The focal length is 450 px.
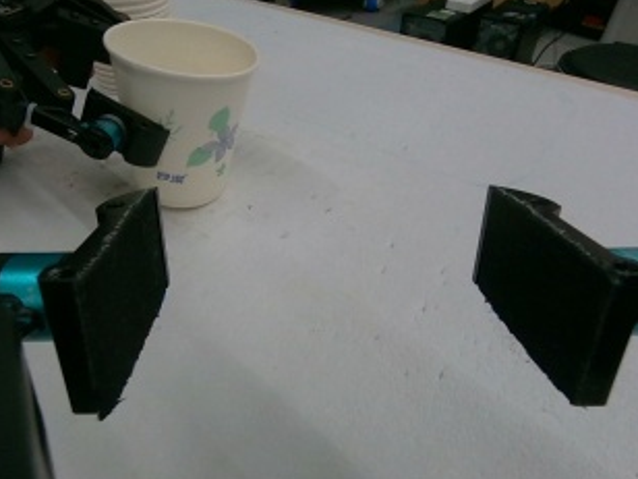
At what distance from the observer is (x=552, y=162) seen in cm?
30.2

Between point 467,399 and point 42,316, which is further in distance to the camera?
point 467,399

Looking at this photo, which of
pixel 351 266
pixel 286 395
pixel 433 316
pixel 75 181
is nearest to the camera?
pixel 286 395

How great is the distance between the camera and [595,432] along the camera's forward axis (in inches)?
6.57

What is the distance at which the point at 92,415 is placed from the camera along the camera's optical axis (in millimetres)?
160

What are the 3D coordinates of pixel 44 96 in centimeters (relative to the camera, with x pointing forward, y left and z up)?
(18.9, 12.1, 6.3)

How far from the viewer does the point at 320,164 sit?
0.29 meters

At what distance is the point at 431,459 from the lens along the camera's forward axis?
15.6 cm

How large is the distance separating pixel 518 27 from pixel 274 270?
1621 millimetres

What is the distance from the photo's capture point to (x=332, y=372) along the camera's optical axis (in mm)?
179

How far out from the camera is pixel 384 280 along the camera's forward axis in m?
0.22

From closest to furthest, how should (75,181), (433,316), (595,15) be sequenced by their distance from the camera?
(433,316), (75,181), (595,15)

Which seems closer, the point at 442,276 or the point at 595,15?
the point at 442,276

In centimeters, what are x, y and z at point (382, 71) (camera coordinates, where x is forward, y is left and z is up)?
(40.7, -5.6, 15.0)

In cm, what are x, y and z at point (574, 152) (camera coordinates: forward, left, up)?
(31.2, -17.0, 5.8)

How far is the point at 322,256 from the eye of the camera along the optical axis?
0.747 ft

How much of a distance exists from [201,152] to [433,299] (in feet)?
0.44

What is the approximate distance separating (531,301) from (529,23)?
1757 millimetres

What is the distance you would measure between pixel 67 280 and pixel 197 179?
0.18m

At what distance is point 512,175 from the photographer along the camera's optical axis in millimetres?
289

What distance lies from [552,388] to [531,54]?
74.20 inches

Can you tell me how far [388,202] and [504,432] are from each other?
13.6 centimetres

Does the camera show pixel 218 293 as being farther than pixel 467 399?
Yes
